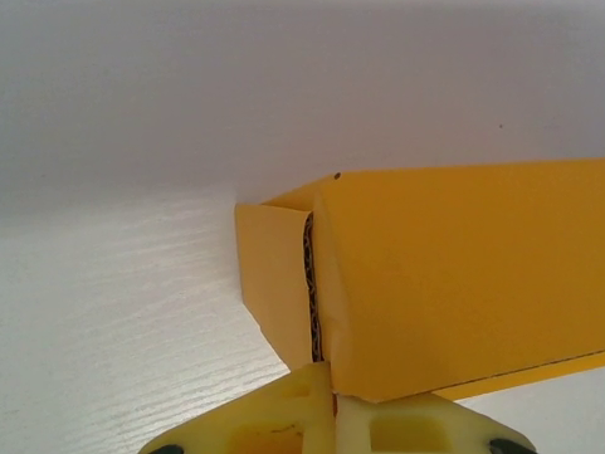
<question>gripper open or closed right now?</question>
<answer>closed, or very nearly</answer>
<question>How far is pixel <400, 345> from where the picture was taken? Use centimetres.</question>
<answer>8.5</answer>
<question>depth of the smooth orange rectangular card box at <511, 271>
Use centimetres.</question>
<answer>9.6</answer>
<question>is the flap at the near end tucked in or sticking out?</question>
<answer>The flap is sticking out from the end.</answer>
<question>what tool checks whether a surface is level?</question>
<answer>a spirit level</answer>
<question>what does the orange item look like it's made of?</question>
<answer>corrugated cardboard</answer>
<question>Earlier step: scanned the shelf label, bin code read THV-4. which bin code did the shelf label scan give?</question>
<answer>THV-4</answer>
